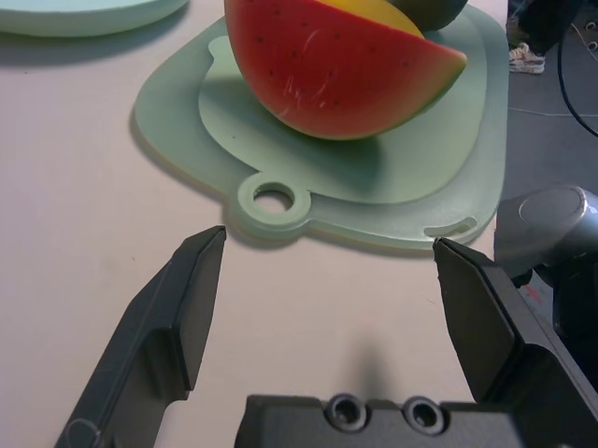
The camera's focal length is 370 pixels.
Need to know the nearer one: the watermelon seen at <335, 71> or the point at <551, 121>. Reply in plain English. The watermelon seen at <335, 71>, by the look of it.
Which one is farther, camera-wise: the point at <153, 67> or the point at <518, 311>? Reply in plain English. Looks like the point at <153, 67>.
Of the point at <516, 372> and the point at <233, 231>, which is a longer way from the camera? Reply in plain English. Farther: the point at <233, 231>
How far away does the point at <330, 154> sit from the point where this was shot? Reply in plain English. Depth: 0.182 m.
How far from the camera would you say the point at <285, 191> is? Reply in plain English. Around 0.166 m.
